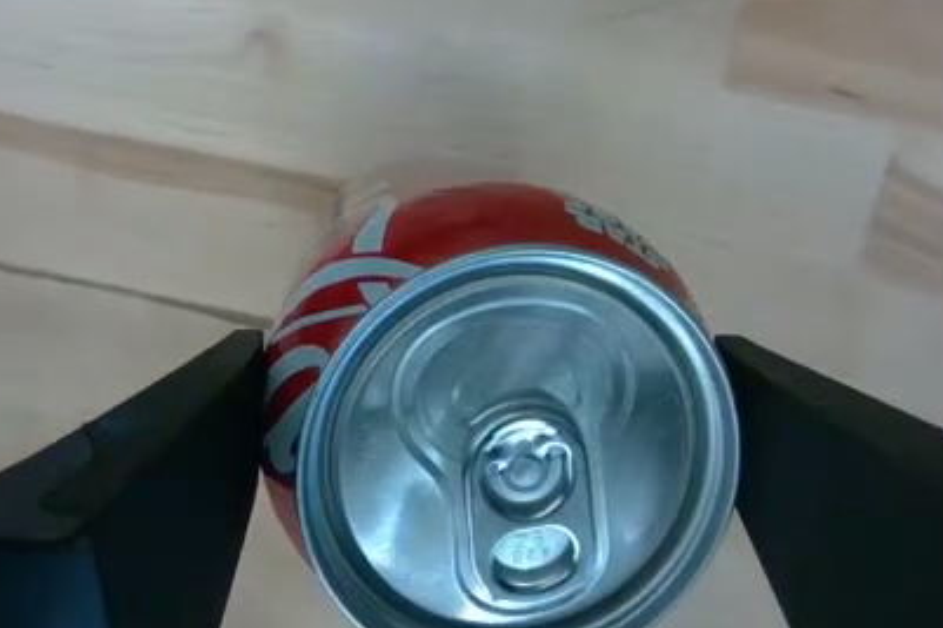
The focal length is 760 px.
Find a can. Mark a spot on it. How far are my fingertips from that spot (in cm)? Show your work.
Where the fingertips would meet: at (491, 367), depth: about 11.0 cm
Can: at (499, 441), depth: about 9.0 cm
Ahead = object depth - fingertip depth = 9.0 - 11.0 = -2.0 cm
Right of the fingertips: about -0.1 cm
Down from the fingertips: about 0.5 cm
Total distance = sqrt(ahead^2 + right^2 + down^2) = sqrt((-2.0)^2 + (-0.1)^2 + 0.5^2) = 2.1 cm
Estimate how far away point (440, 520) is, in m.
0.09
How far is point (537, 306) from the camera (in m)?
0.09
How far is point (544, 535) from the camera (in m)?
0.09
